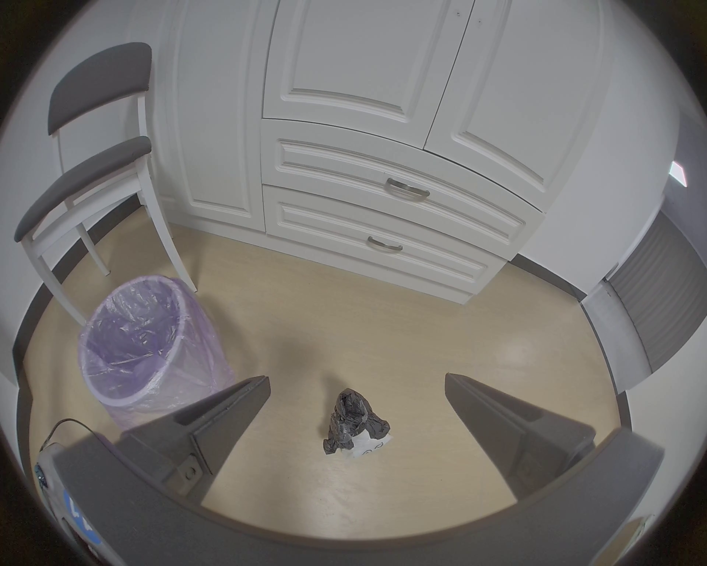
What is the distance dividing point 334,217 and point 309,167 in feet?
0.51

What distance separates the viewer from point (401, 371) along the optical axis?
484 mm

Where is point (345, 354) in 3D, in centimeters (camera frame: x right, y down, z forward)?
(-2.2, 18.9, 48.9)

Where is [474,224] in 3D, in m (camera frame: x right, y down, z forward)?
(0.333, -0.163, 0.458)

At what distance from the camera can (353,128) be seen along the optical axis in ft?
1.17

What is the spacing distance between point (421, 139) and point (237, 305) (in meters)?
0.65

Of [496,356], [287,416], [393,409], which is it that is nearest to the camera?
[287,416]

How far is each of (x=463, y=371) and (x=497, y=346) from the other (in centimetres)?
22.0

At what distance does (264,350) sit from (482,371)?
0.67 metres

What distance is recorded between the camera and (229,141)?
398 mm

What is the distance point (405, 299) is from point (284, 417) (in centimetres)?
51.7

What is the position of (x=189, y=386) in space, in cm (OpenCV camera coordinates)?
(-21.5, 13.4, 18.0)

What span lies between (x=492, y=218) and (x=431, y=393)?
503 mm

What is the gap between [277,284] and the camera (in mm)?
593

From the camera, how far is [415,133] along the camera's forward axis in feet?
1.12

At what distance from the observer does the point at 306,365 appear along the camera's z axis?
449mm

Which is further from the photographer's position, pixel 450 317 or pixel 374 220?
pixel 450 317

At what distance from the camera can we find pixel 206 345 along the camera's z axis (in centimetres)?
22.9

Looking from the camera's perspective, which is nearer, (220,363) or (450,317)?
(220,363)

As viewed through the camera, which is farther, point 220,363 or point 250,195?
point 250,195

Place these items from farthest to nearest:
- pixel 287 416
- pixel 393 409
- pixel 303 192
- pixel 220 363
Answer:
pixel 303 192 → pixel 393 409 → pixel 287 416 → pixel 220 363

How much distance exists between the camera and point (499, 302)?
0.78m

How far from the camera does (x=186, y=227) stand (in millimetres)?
673
